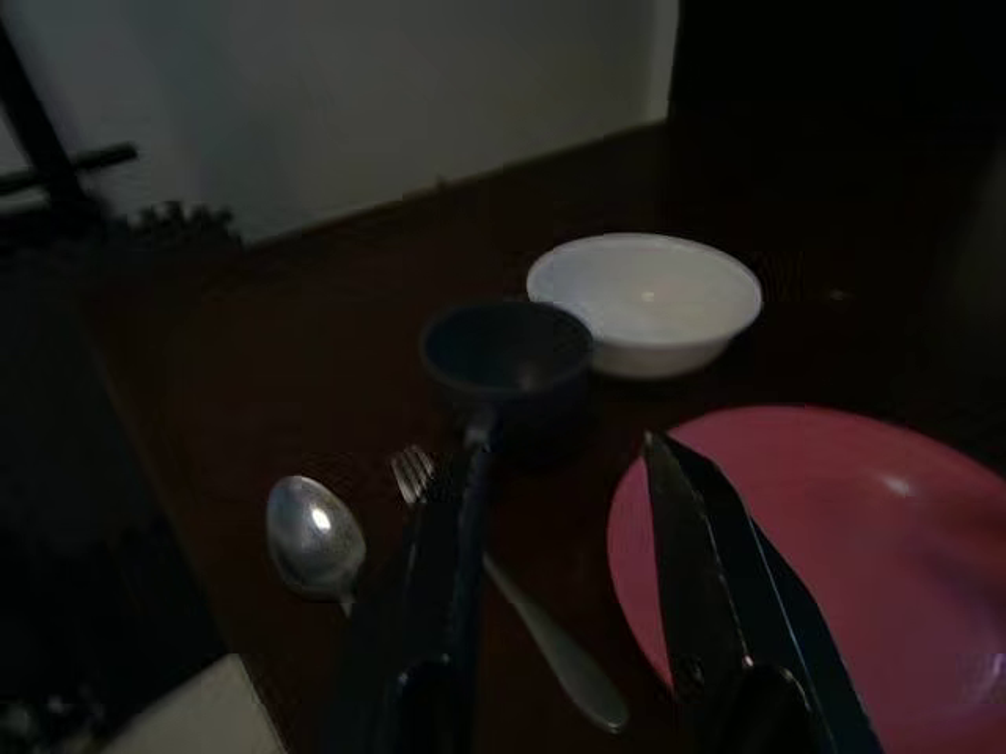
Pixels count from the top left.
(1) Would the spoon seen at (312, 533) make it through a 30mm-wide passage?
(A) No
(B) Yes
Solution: A
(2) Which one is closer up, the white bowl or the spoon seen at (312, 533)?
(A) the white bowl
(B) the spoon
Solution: B
